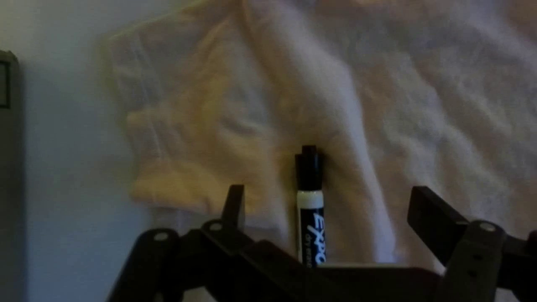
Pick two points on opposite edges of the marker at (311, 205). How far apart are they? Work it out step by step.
True size ≈ 1.8 cm
Endpoints: (296, 206), (324, 205)
Size in pixels = √((324 - 296)² + (206 - 205)²) = 28 px
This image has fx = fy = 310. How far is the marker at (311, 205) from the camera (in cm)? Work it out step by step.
Distance = focal length · true size / size in pixels = 310 · 1.8 / 28 = 19.9 cm
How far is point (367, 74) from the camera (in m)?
0.193
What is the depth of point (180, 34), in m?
0.223
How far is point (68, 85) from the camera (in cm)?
25.2
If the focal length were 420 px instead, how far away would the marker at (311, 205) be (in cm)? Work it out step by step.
Distance = focal length · true size / size in pixels = 420 · 1.8 / 28 = 27.0 cm
